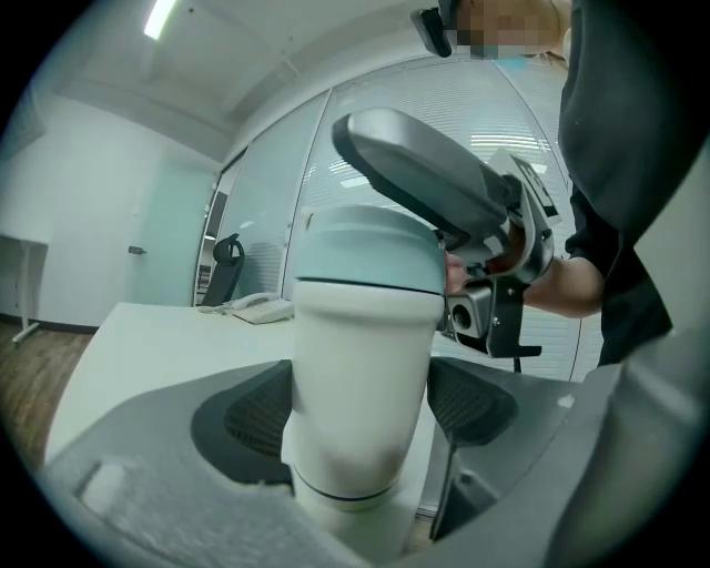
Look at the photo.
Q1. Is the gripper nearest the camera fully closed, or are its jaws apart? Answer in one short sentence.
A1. Its jaws are apart, with an object between them.

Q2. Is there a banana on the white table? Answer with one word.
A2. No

Q3. The point at [286, 209] from the white travel cup at pixel [356, 365], distance? (Unit: m) Just the number.
A3. 0.946

Q4. Please report the distance between the lens and the point at [286, 209]. (Unit: m) Just the number.
A4. 0.820

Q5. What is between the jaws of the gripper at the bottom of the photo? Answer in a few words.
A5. A white cup with a teal lid

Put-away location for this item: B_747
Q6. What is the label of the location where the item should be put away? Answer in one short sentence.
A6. The item should be put away at B_747.

